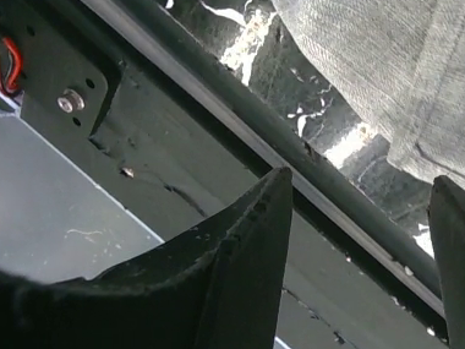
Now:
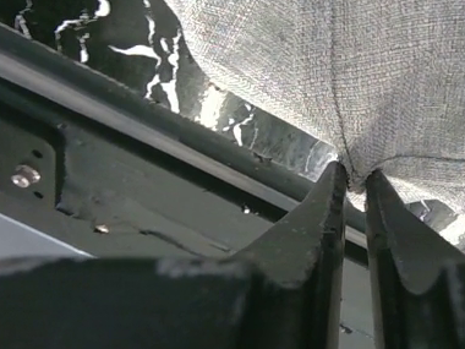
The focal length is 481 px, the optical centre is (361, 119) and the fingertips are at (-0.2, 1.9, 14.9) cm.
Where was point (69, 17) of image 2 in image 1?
out of view
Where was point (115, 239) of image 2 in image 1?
[137, 185]
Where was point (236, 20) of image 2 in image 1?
[345, 12]
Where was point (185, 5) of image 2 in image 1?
out of view
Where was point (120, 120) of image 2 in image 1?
[182, 74]
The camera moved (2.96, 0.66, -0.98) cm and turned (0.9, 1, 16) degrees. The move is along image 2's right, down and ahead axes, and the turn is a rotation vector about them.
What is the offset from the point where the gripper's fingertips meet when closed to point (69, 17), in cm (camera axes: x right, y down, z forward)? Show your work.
Same point in image 1: out of view, so can't triangulate
Estimated depth ≈ 21.0 cm
Right of the camera ≈ -12.9 cm
Down from the camera ≈ -4.5 cm
Offset = (right, down, depth) − fingertips = (-12.9, -4.5, 21.0) − (-0.2, 1.9, 14.9) = (-12.7, -6.4, 6.1) cm
If I closed now, would that point be between the fingertips? no
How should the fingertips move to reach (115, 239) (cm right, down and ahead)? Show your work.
Same point in image 1: (137, 185)
Lens distortion: small
With the camera's turn undone = (137, 185) rotated by (-0.9, -1, -16) degrees = (154, 254)
Parallax in x = 154 − 115 = 39 px
Pixels from centre = 154 − 361 = -207 px
Depth = (focal length × move right − pixels from centre × move ahead) / parallax = (481 × 2.96 − (-207) × (-0.98)) / 39 = (1423.76 − 202.86) / 39 = 1220.9 / 39 = 31.3 cm
Right of the camera = (x − centre x) × depth / focal length = (115 − 361) × 31.3 / 481 = -16.0 cm
Down from the camera = (y − centre y) × depth / focal length = (239 − 119) × 31.3 / 481 = 7.8 cm
Offset = (right, down, depth) − fingertips = (-16.0, 7.8, 31.3) − (-0.2, 1.9, 14.9) = (-15.8, 5.9, 16.4) cm
If I closed now, would that point be between the fingertips? no
